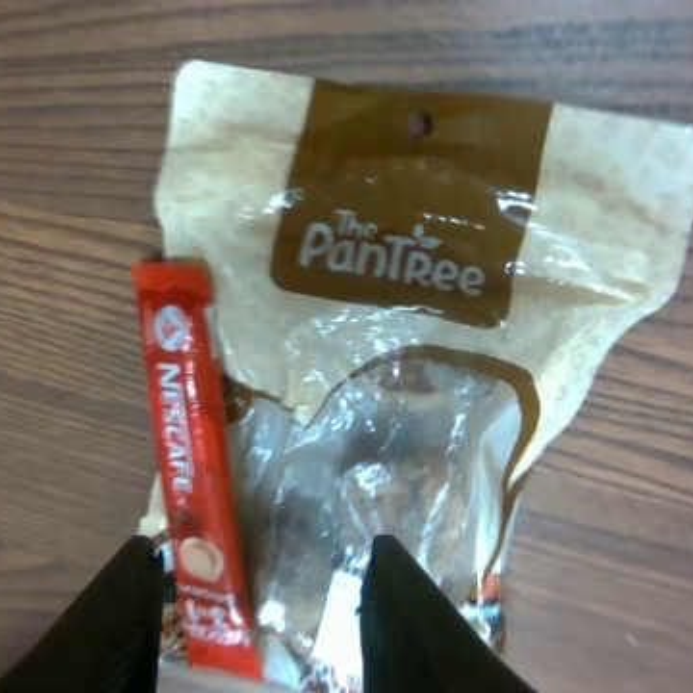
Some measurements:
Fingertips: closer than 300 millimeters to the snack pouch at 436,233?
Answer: yes
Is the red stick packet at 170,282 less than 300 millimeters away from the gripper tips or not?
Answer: yes
